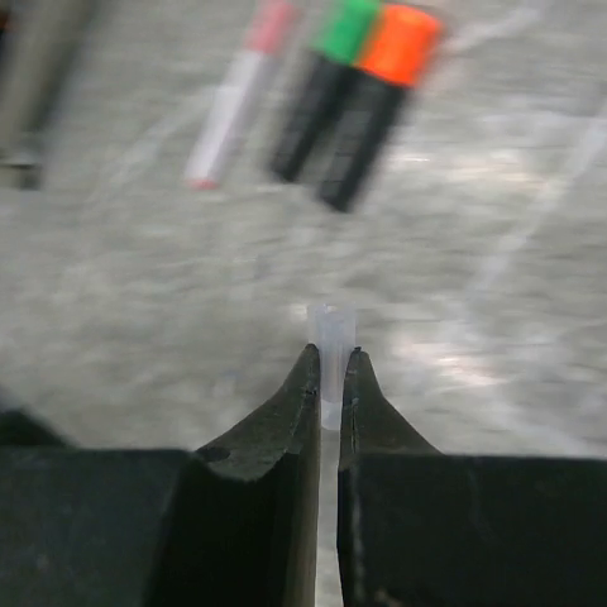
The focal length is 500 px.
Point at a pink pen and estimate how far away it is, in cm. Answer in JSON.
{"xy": [249, 76], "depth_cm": 30.0}
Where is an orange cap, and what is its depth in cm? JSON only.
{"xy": [396, 56], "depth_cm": 24.1}
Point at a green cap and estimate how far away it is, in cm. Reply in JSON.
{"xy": [342, 38], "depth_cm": 25.4}
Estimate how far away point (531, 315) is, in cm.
23.2
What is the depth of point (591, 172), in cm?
21.5
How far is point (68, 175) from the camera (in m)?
0.406
